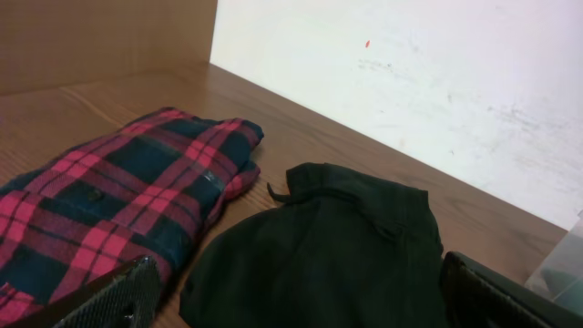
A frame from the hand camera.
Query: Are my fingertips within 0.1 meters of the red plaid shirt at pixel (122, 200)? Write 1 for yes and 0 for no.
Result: 0
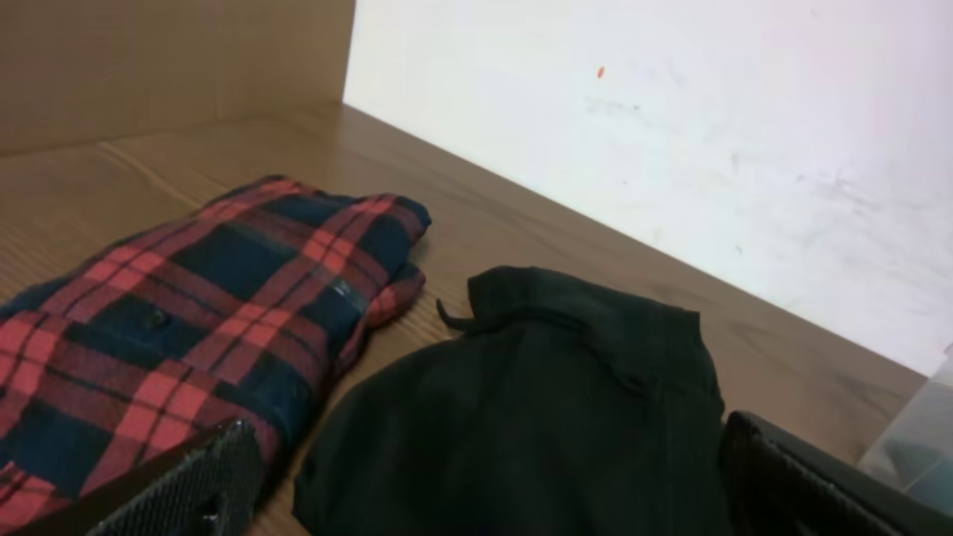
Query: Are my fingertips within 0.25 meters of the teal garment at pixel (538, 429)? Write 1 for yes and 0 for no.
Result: 1
